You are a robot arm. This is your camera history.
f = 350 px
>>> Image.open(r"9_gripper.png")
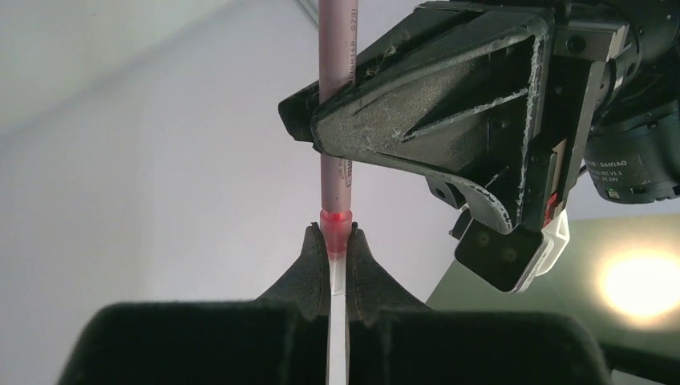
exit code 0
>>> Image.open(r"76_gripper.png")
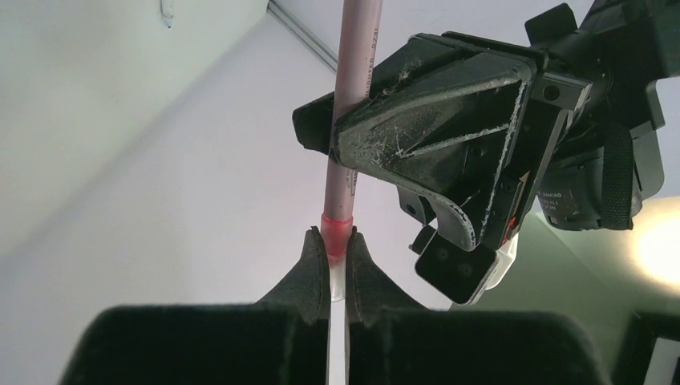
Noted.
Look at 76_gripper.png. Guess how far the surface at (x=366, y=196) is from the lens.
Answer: 0.955 m
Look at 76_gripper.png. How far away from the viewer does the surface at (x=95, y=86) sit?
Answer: 0.522 m
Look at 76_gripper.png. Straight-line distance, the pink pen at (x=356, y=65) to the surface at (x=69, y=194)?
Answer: 0.853 m
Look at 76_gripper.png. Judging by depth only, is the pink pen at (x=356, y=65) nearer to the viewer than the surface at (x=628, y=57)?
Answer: Yes
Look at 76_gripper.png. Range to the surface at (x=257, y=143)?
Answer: 0.884 m
